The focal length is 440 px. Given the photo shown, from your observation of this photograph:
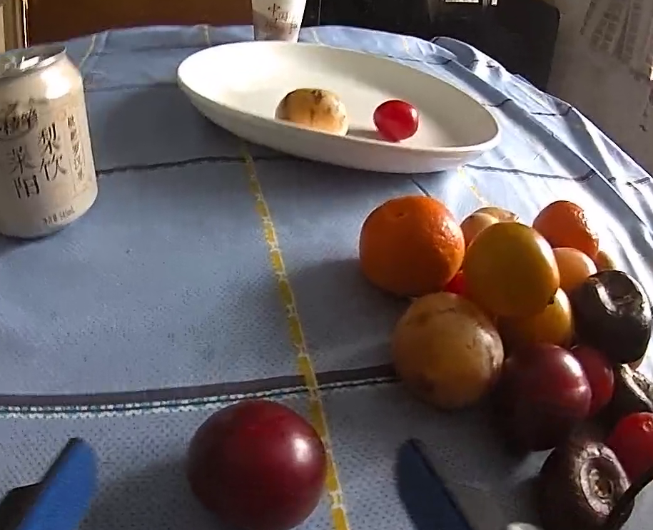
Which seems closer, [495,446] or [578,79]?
[495,446]

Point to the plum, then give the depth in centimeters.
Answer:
[256,466], 9.9 centimeters

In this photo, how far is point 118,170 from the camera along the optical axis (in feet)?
0.816

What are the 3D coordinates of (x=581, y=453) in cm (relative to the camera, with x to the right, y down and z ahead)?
(9.7, 6.3, 13.1)

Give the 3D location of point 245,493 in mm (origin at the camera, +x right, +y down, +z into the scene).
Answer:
(-19, 57, 97)

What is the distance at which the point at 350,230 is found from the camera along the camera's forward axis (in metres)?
0.235

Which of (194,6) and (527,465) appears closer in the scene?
(527,465)

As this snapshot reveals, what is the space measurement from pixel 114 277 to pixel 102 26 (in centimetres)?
122.9

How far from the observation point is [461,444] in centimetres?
14.9

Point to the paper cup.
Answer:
(280,11)

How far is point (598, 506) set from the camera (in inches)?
4.49

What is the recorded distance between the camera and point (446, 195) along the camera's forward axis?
285 mm

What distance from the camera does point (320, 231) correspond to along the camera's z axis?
0.229 m

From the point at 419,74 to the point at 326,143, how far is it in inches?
9.29

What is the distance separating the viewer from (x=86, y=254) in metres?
0.187

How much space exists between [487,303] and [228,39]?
52.7 centimetres

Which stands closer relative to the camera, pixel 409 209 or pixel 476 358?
pixel 476 358

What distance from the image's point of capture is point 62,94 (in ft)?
0.530

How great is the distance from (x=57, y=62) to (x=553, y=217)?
10.62 inches
